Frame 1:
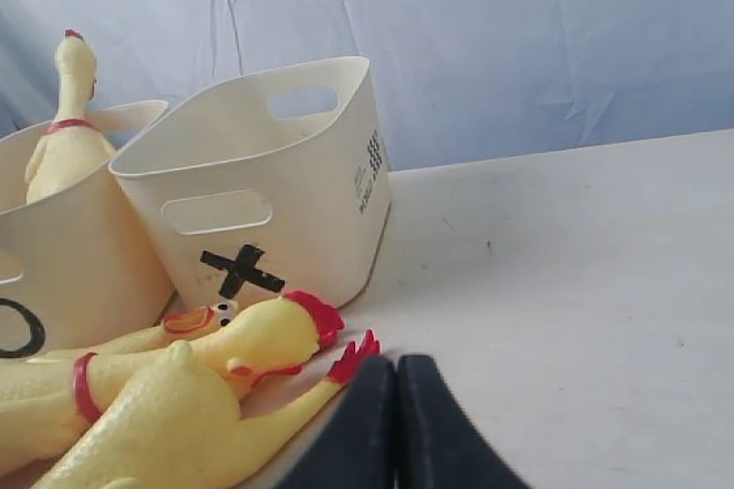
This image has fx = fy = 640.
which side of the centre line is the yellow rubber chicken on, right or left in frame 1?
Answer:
left
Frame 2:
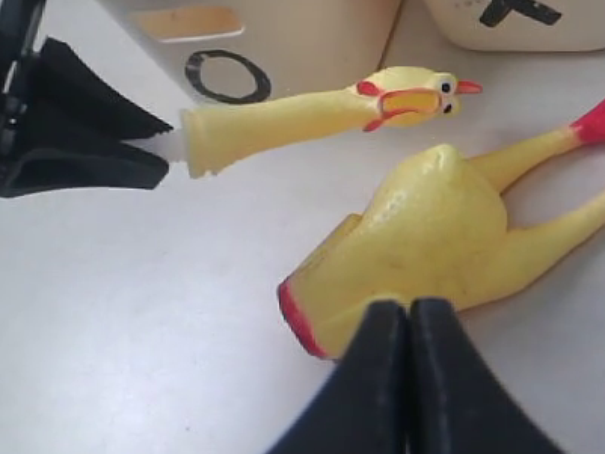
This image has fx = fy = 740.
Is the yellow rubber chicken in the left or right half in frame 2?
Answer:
right
